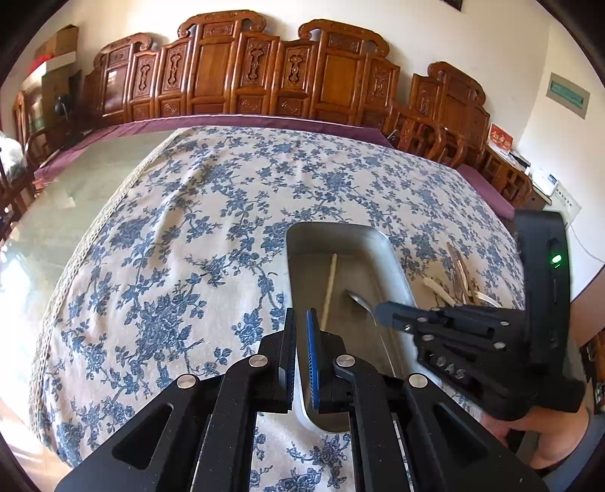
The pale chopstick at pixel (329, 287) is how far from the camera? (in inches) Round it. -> Approx. 11 inches
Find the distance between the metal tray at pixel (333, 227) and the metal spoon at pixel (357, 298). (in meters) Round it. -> Approx. 0.09 meters
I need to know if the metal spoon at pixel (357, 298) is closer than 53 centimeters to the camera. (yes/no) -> Yes
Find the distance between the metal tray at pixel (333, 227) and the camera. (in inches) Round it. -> Approx. 11 inches
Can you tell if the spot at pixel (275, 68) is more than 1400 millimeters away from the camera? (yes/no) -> No
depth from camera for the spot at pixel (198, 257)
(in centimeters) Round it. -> Approx. 27 centimeters
